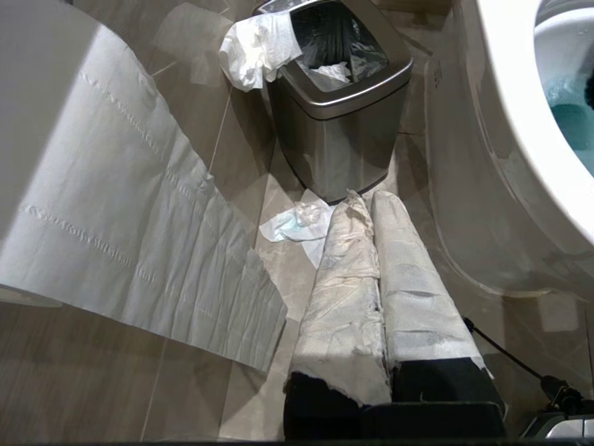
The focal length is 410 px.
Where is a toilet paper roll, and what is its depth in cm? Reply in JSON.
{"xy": [26, 155], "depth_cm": 13.9}
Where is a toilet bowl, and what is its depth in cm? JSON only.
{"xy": [510, 155], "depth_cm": 38.2}
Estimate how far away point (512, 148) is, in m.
0.375
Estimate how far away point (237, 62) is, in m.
0.543
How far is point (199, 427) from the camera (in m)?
0.578
